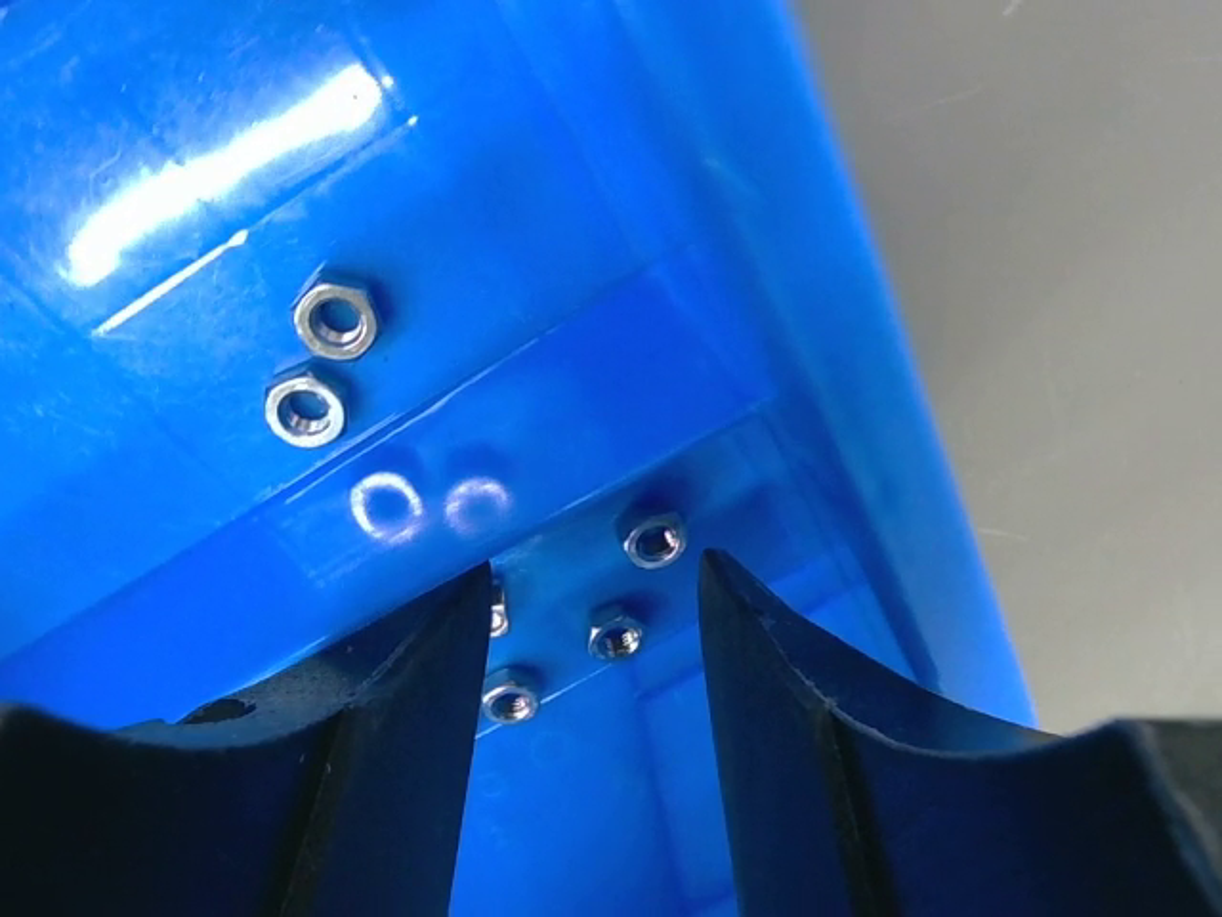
- What would you say the width of the tiny silver nut located at (x=329, y=342) is? Tell me briefly.
- Something like 15 mm.
